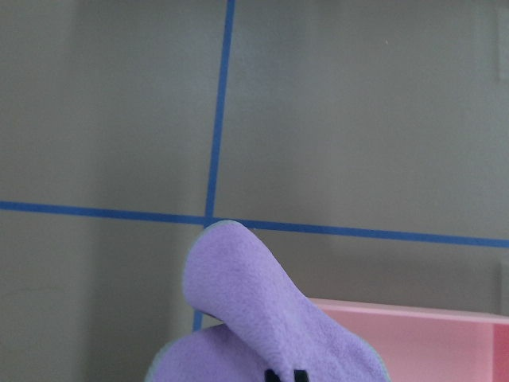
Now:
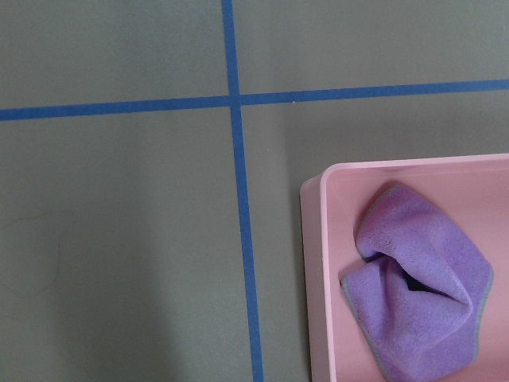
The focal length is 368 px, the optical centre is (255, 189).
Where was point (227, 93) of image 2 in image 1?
[203, 214]
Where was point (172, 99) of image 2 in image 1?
[160, 214]
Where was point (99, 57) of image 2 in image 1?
[111, 175]
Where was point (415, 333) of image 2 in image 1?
out of view
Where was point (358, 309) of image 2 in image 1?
out of view
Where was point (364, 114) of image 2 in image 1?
[311, 246]
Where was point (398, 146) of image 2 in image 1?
[336, 277]
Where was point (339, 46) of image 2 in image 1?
[298, 190]
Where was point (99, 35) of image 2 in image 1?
[115, 158]
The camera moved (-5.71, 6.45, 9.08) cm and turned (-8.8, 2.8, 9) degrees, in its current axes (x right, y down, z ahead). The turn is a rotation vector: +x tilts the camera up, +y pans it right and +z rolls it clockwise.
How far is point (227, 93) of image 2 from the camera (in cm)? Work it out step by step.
In image 1: (203, 214)
Lens distortion: small
Corrected for the turn = (203, 214) rotated by (8.8, -2.8, -9) degrees = (185, 167)
Shift in y = 167 - 93 = 74 px
Pixels from centre = 167 - 189 = -22 px
Depth = (focal length · move down - pixels from centre · move ahead) / shift = (368 · 6.45 - (-22) · 9.08) / 74 = (2373.6 - (-199.76)) / 74 = 2573.36 / 74 = 34.8 cm
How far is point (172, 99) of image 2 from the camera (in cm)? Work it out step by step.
In image 1: (160, 214)
Lens distortion: small
Corrected for the turn = (160, 214) rotated by (8.8, -2.8, -9) degrees = (141, 174)
Shift in y = 174 - 99 = 75 px
Pixels from centre = 174 - 189 = -15 px
Depth = (focal length · move down - pixels from centre · move ahead) / shift = (368 · 6.45 - (-15) · 9.08) / 75 = (2373.6 - (-136.2)) / 75 = 2509.8 / 75 = 33.5 cm
